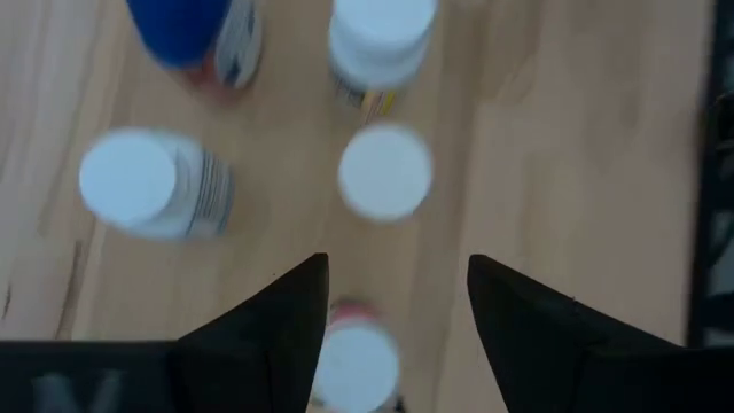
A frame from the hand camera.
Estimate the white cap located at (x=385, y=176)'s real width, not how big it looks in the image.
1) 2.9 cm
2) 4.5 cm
2
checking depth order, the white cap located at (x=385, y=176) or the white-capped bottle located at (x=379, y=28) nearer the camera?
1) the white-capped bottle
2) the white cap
1
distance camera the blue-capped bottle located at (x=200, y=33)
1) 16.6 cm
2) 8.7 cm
1
